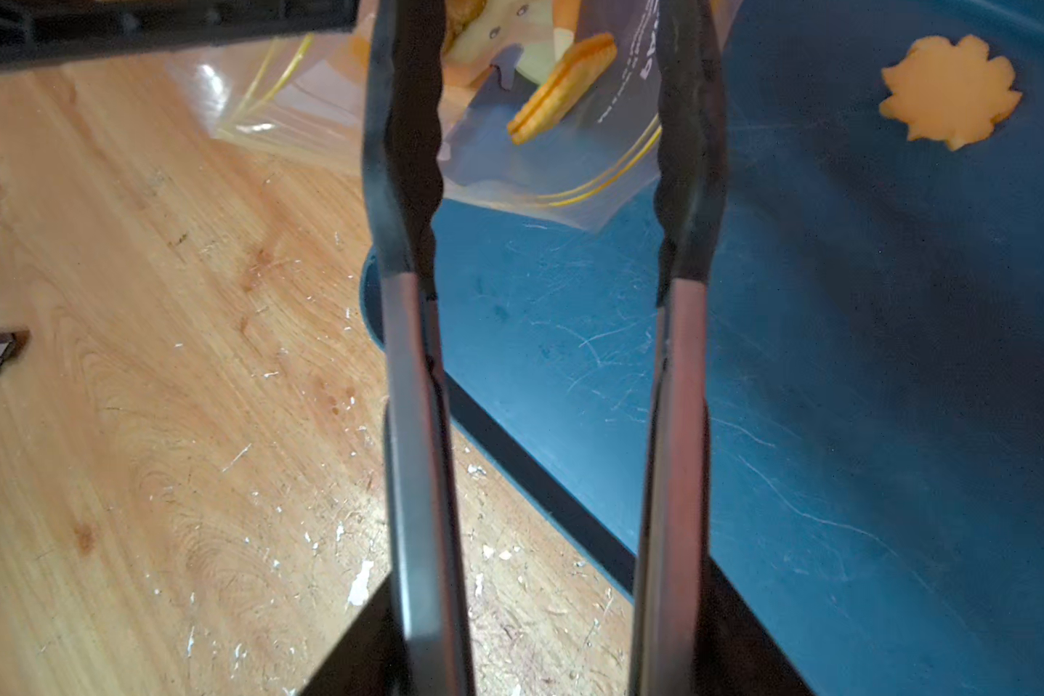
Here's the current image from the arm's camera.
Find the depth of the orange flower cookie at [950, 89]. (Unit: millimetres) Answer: 190
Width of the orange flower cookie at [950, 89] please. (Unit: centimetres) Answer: 4.3
